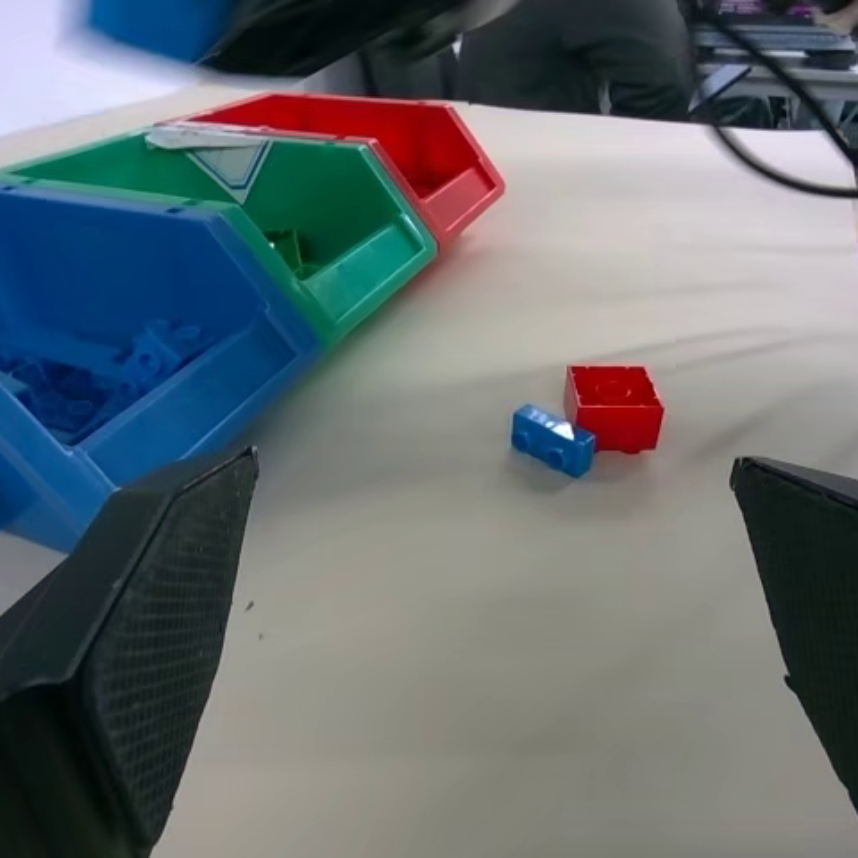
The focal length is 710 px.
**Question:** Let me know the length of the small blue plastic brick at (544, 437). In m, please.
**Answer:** 0.031 m.

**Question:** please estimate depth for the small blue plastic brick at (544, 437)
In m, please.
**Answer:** 0.250 m.

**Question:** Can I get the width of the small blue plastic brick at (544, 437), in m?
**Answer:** 0.017 m.

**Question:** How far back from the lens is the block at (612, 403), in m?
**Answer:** 0.260 m.

